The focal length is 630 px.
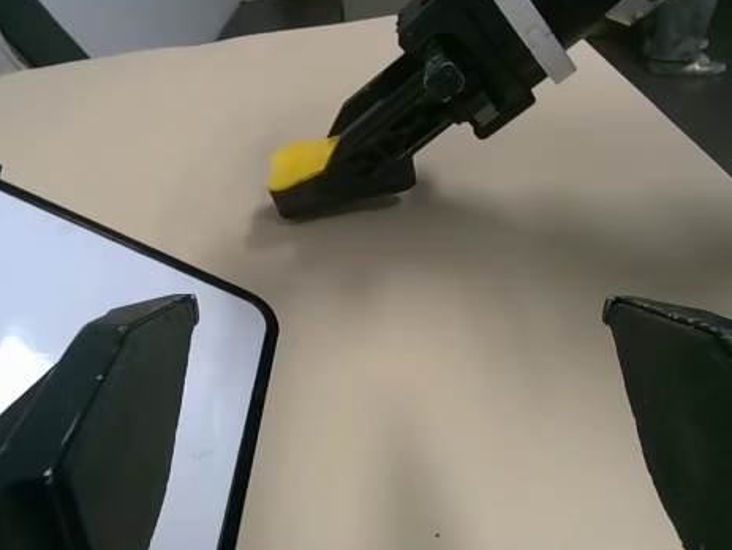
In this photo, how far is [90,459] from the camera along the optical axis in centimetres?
6.4

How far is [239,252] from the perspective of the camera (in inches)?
11.29

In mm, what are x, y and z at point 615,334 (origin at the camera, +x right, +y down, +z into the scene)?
(42, 10, 104)

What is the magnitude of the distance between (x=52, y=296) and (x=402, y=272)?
13.3cm

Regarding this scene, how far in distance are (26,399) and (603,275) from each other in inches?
8.71

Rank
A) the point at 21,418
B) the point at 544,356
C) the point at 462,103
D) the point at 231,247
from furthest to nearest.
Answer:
the point at 231,247, the point at 462,103, the point at 544,356, the point at 21,418

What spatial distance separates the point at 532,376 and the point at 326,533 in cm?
8.5

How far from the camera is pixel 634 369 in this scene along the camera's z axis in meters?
0.097

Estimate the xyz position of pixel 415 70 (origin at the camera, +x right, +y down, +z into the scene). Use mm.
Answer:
(21, -90, 271)

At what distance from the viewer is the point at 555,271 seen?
0.820 feet

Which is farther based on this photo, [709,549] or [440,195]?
[440,195]

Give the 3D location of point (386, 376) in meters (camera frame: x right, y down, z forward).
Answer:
(0.007, 0.035, 0.214)

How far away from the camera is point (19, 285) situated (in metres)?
0.179

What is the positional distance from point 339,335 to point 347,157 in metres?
0.086

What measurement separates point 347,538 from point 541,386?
8.0 cm

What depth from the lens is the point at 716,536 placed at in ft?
0.245

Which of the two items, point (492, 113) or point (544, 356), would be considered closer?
point (544, 356)

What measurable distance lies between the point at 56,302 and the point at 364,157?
14.6 centimetres

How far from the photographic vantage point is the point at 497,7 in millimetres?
232

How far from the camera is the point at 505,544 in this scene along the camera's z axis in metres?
0.164

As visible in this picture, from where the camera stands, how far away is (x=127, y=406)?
0.240ft

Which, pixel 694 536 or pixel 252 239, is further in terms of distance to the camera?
pixel 252 239

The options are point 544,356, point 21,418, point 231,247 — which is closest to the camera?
point 21,418
